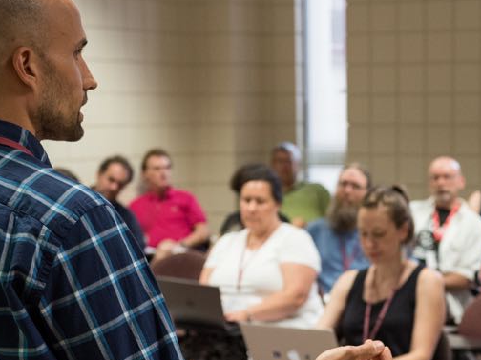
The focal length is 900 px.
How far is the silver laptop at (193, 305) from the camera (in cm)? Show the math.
Endpoints: (156, 277), (230, 324)
Real size ≈ 38.5 cm
Apparent size = √((230 − 156)² + (324 − 277)²) = 88 px
Depth = focal length × real size / apparent size = 900 × 38.5 / 88 = 393.8 cm
